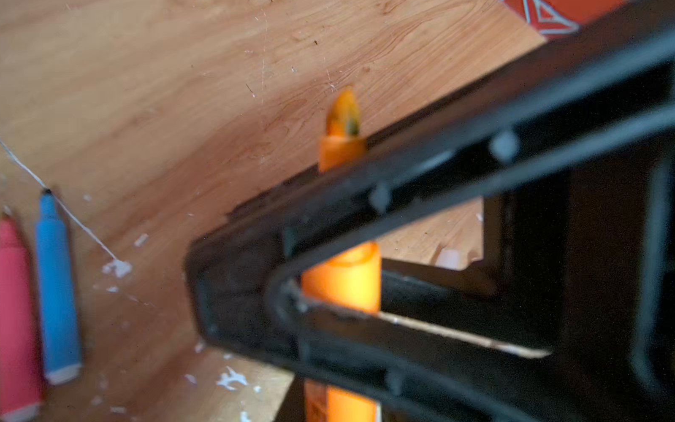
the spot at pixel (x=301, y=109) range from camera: 27.8 cm
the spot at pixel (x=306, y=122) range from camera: 27.3 cm
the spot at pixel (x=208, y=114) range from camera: 26.0 cm
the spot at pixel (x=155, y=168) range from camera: 23.6 cm
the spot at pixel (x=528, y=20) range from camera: 45.3 cm
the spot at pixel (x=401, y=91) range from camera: 30.5 cm
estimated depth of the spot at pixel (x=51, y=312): 18.4 cm
